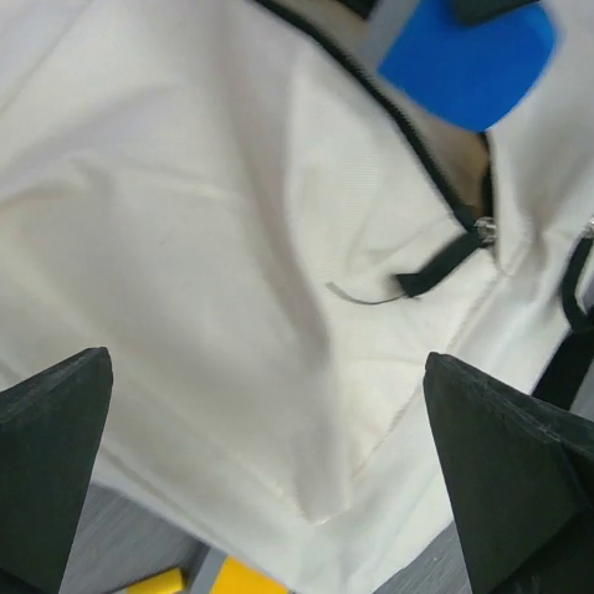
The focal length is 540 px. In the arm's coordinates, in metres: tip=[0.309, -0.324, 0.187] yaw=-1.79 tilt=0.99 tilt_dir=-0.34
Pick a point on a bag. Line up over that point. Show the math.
Bag: pixel (123, 174)
Where the gripper would land: (236, 360)
Offset right in the picture ≈ -0.045 m
Offset up in the picture ≈ 0.072 m
Picture right, in the arm's axes = (cos(yaw), sin(yaw)) = (cos(-1.79), sin(-1.79)) = (-0.217, -0.976)
Picture up, in the arm's axes = (-sin(yaw), cos(yaw)) = (0.976, -0.217)
Move = offset right × picture right + offset up × picture up = -0.045 × (-0.217, -0.976) + 0.072 × (0.976, -0.217) = (0.080, 0.028) m
Target = tip + move = (0.309, -0.324) + (0.080, 0.028) = (0.389, -0.296) m
Length of the move = √(0.080² + 0.028²) = 0.085 m
Lined up before moving (within 0.02 m)? 0.085 ≥ 0.02, so no
